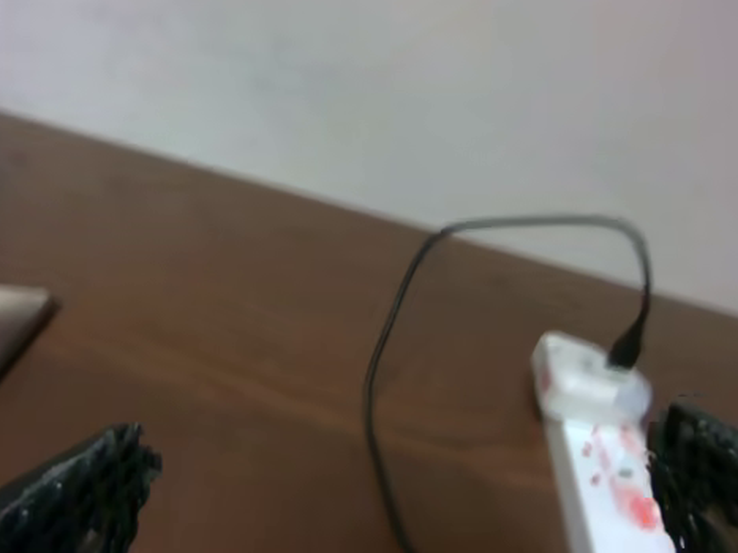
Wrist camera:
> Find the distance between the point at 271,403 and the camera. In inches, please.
12.9
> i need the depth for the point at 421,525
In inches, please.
10.8
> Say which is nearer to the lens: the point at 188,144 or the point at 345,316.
point at 345,316
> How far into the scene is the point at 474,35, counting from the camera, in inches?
20.6
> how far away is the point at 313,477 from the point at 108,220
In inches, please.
12.9
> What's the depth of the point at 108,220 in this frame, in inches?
18.8
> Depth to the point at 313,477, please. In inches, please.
11.3
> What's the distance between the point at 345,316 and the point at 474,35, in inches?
12.9
